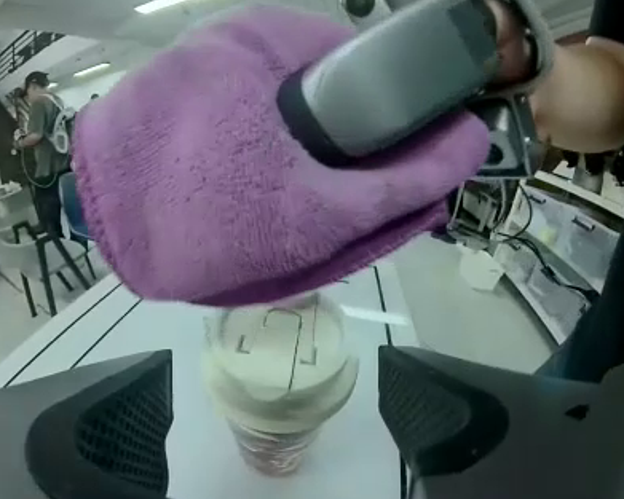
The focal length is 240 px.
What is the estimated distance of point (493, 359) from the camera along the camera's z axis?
1.48 metres

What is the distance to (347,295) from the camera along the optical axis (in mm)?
575

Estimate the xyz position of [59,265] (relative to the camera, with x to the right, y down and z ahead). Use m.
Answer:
(-1.503, 0.122, 0.997)

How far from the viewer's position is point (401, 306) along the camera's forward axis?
0.55 m

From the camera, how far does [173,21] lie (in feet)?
9.86

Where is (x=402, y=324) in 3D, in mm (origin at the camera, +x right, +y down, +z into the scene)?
(197, 162, 503)

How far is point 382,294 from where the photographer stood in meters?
0.59

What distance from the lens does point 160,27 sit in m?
3.05

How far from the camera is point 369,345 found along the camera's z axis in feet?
1.49

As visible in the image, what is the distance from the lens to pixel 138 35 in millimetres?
3036

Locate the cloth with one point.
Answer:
(233, 176)

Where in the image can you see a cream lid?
[276,389]
